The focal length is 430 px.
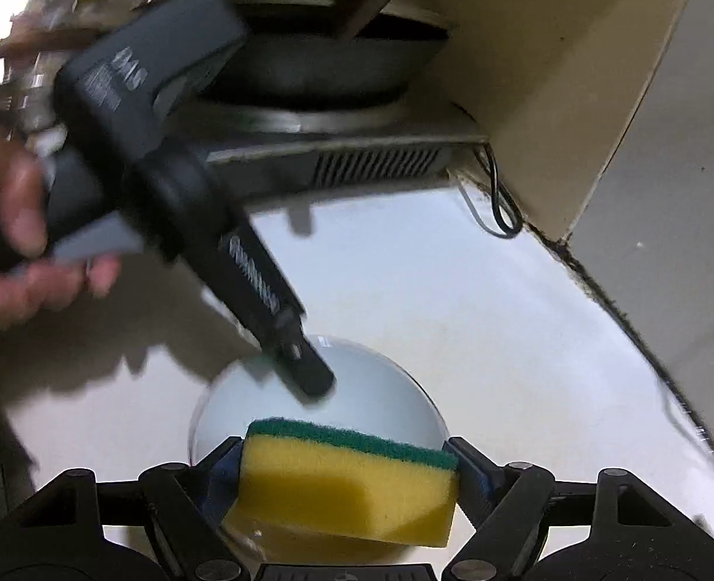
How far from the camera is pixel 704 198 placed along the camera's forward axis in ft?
0.888

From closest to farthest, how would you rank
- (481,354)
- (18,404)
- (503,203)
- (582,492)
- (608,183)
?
(582,492) < (18,404) < (481,354) < (608,183) < (503,203)

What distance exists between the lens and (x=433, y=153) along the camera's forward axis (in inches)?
16.14

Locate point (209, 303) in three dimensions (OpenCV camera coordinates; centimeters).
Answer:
(-10.4, 0.8, 29.7)

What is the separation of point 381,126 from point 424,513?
1.068 feet

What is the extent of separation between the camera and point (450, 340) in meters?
0.316

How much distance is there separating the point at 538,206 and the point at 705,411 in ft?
0.892

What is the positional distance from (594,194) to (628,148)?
6.2 cm

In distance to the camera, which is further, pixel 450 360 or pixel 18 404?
pixel 450 360

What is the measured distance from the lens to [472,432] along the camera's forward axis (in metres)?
0.265

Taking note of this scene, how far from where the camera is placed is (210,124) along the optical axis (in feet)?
1.044

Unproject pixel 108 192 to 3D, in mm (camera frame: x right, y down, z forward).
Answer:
(-94, -40, 145)

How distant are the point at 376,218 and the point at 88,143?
29.7cm

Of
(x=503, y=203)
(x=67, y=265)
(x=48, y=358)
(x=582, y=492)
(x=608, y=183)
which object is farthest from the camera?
(x=503, y=203)

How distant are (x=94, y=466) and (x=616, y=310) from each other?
0.453m

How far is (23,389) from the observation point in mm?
217

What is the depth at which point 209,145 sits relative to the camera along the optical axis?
297 millimetres

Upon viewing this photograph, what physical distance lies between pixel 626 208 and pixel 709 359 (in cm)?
15.8

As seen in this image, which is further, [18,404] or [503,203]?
[503,203]

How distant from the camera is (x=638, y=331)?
1.179 ft

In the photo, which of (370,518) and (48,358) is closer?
(370,518)

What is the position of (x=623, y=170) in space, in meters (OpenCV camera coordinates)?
(0.243, -0.117, 0.336)

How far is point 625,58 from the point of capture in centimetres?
29.3
